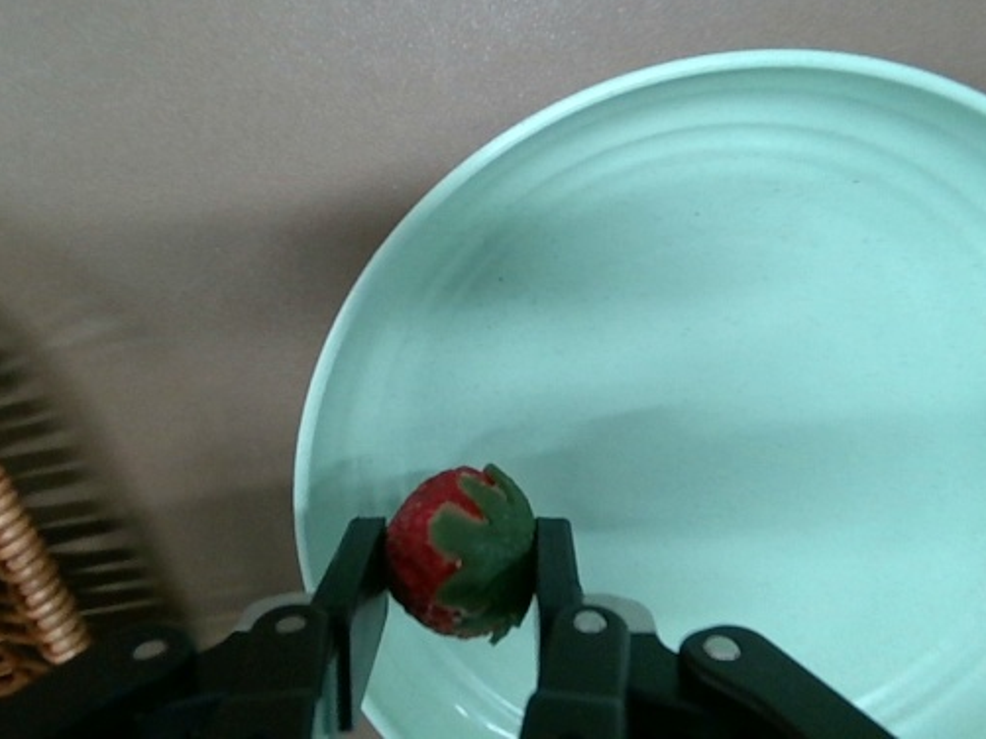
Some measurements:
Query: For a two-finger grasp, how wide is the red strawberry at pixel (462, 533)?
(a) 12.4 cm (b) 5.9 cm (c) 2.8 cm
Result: c
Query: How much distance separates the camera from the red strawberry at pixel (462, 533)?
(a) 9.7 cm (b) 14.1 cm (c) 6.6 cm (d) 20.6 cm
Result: b
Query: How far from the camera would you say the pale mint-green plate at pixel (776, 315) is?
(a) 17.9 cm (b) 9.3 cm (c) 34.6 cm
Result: a
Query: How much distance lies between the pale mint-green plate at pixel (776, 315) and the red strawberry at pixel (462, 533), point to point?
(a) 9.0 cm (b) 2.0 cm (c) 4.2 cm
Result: a
